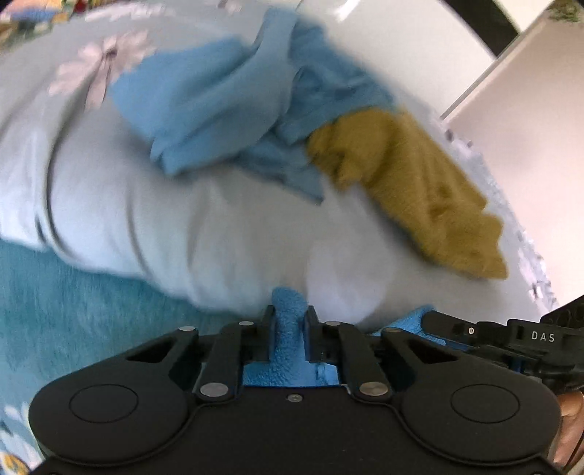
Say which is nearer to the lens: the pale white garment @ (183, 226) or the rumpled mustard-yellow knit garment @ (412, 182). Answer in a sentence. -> I'd say the pale white garment.
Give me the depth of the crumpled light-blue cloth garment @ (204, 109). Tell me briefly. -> Looks like 0.149m.
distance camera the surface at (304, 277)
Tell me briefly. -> 0.203m.
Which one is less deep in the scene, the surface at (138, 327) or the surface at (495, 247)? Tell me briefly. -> The surface at (138, 327).
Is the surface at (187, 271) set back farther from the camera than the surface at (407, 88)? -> Nope.
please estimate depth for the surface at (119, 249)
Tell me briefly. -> 0.148m, roughly.
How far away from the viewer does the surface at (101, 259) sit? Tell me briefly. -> About 0.150m from the camera.
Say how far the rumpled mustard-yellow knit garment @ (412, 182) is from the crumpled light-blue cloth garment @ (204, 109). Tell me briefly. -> About 0.239m, straight-line.
